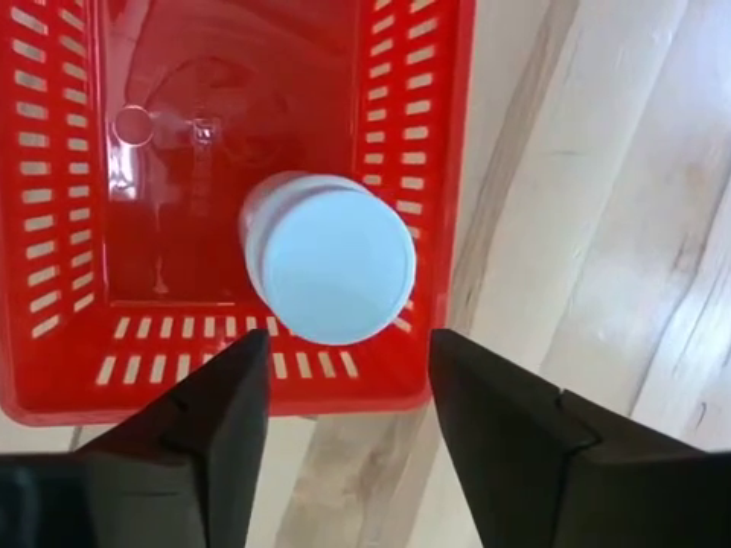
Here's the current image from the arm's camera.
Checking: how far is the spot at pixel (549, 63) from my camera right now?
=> I'd estimate 0.193 m.
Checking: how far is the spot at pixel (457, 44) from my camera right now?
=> I'd estimate 0.124 m.
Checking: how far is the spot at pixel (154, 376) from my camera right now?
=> I'd estimate 0.141 m.
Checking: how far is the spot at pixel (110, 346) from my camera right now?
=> I'd estimate 0.149 m.
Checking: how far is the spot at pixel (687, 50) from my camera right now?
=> I'd estimate 0.209 m.
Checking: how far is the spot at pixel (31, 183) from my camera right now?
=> I'd estimate 0.119 m.
